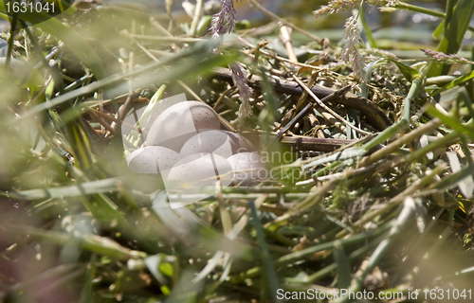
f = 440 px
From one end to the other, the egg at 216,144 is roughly 4.5 cm.
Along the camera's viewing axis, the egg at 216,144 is 29.7 cm out.
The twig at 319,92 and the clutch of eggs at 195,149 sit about 10.3 cm from each other.
